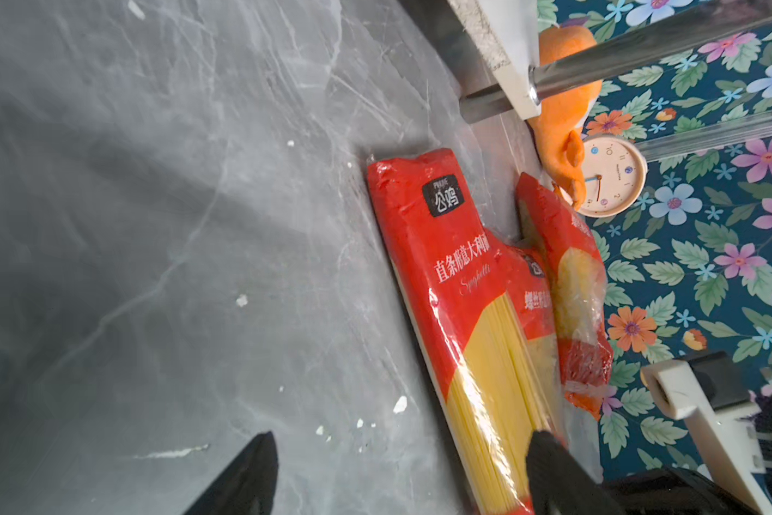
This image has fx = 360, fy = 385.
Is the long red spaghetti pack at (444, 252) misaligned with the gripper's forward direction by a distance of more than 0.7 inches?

yes

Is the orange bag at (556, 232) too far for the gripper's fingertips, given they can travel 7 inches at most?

yes

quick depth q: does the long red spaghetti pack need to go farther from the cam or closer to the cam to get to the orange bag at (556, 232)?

farther

